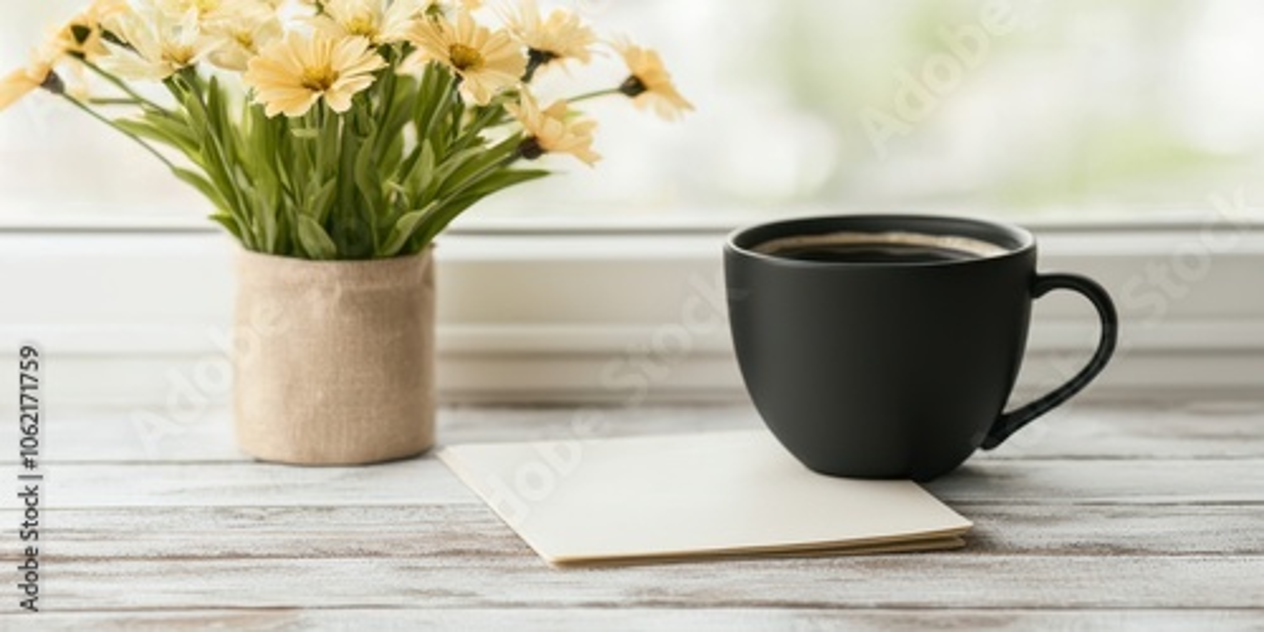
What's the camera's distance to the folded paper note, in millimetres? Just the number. 844
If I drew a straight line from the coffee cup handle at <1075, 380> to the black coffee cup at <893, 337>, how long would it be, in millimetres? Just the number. 71
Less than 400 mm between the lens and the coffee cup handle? Nope.
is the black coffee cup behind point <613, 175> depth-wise Nope.
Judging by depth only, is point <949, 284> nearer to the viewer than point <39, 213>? Yep.
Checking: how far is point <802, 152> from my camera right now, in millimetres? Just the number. 1012
